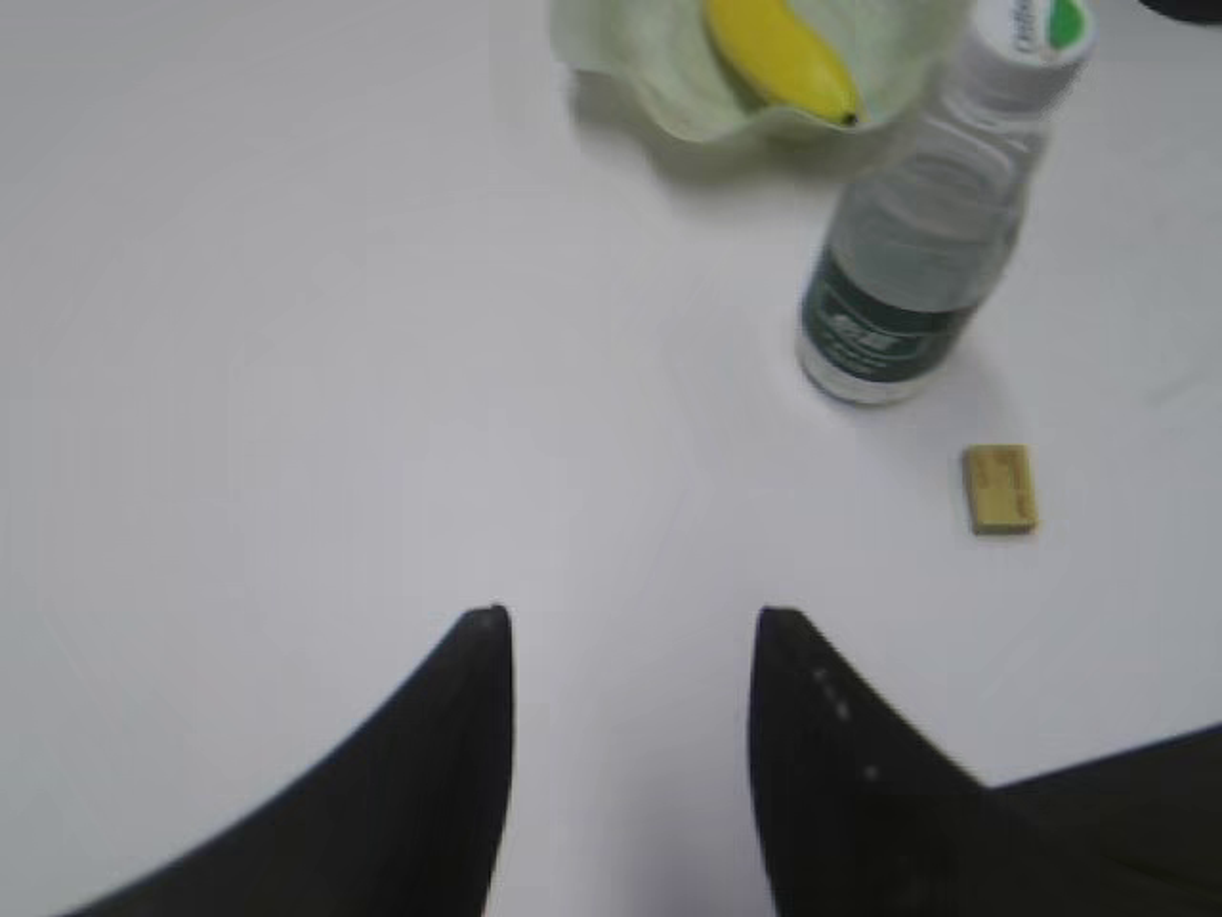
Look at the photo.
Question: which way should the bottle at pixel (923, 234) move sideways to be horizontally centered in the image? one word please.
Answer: left

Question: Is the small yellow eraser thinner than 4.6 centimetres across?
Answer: yes

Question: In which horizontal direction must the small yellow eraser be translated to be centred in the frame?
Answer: left

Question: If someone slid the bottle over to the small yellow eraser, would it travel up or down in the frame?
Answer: down

